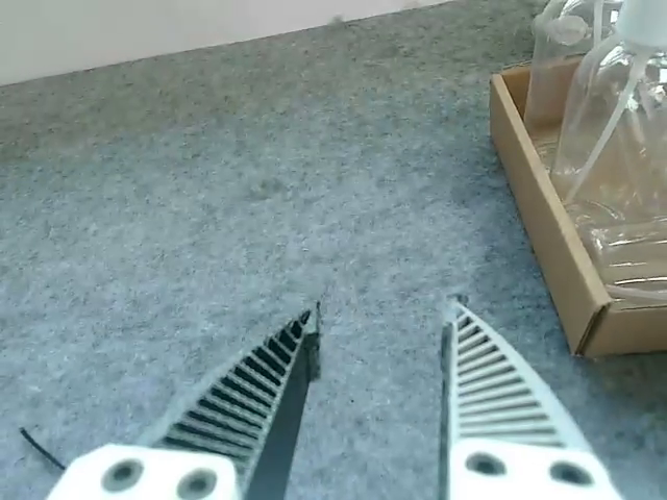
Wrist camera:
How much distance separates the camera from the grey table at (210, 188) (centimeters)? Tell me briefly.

About 31.1 cm.

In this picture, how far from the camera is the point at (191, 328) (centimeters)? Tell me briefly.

Estimated at 24.3 cm.

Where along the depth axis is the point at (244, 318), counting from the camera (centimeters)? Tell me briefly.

I'd say 24.1 cm.

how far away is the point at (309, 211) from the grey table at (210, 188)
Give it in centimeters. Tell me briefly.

Straight line: 7.6 cm.

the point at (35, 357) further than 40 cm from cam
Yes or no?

No

